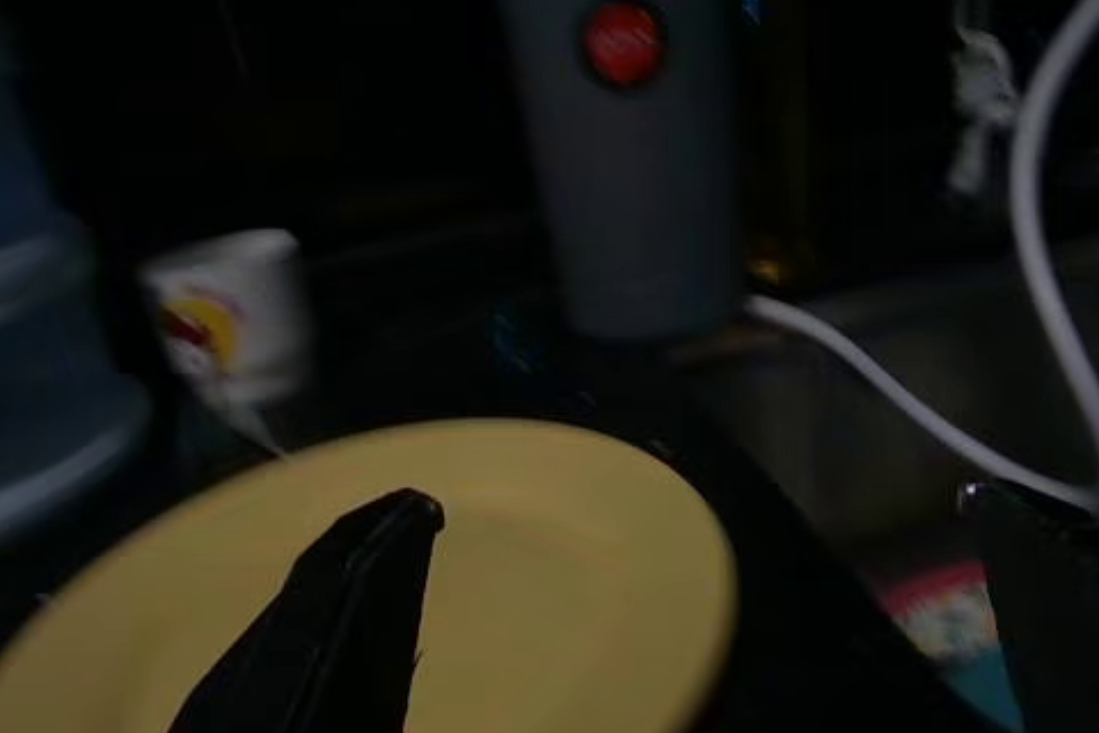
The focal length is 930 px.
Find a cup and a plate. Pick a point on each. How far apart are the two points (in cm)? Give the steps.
Cup: at (227, 292), depth ≈ 47.5 cm
Plate: at (578, 612), depth ≈ 27.9 cm
Difference across the image ≈ 22.1 cm
Depth difference = 47.5 - 27.9 = 19.6 cm
Distance = √(difference across the image² + depth difference²) = √(22.1² + 19.6²) = 29.5 cm
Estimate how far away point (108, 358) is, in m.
0.504
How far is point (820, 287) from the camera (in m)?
0.569
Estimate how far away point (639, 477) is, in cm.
32.2
